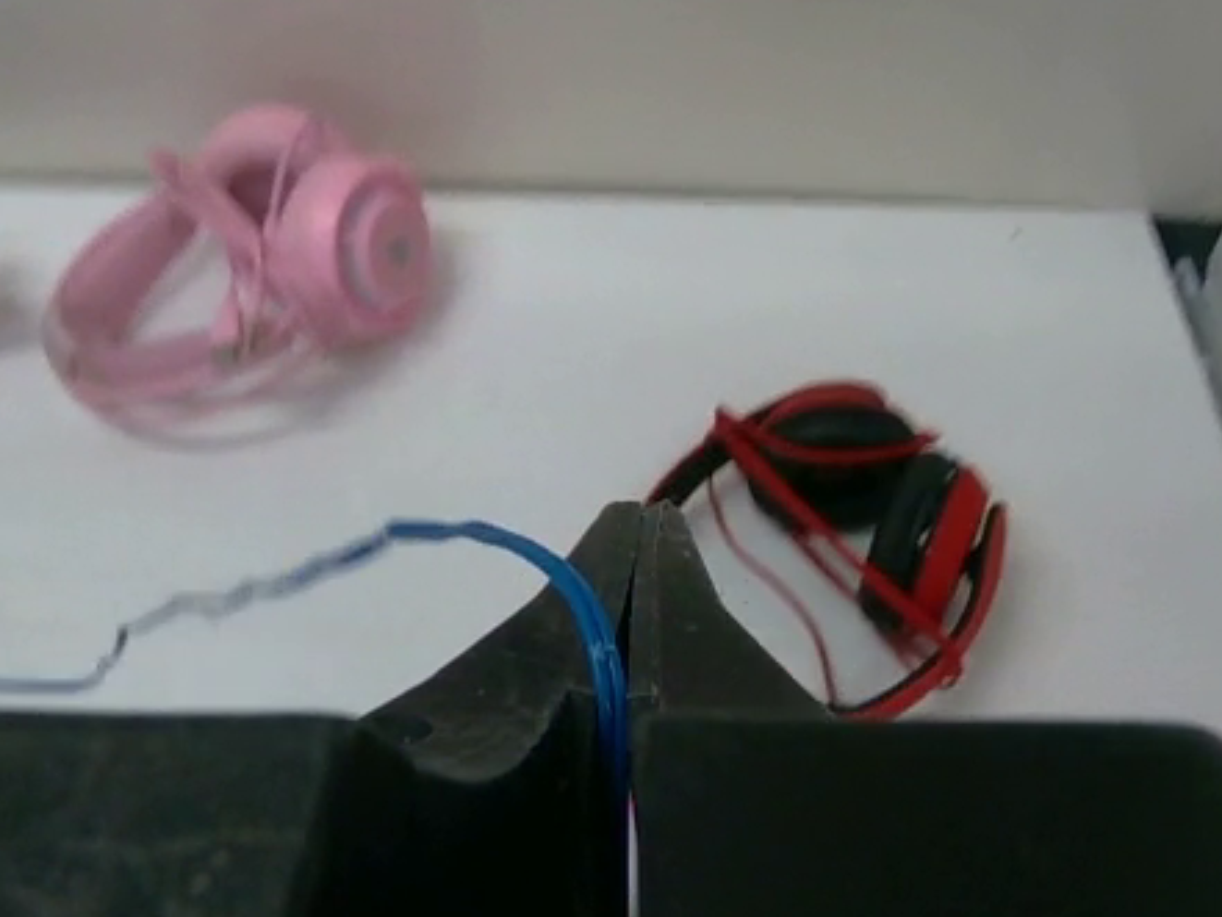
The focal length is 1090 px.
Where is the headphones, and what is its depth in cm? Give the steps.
Pixel: (322, 234)
Edge pixels: (46, 337), (414, 181)
Size in pixels = √((414 − 46)² + (337 − 181)²) = 400 px
Actual size ≈ 21.6 cm
Distance from the camera = focal length × actual size ÷ size in pixels = 1090 × 21.6 ÷ 400 = 58.9 cm
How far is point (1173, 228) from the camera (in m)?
0.729
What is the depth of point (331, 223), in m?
0.577
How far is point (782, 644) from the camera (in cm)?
53.2
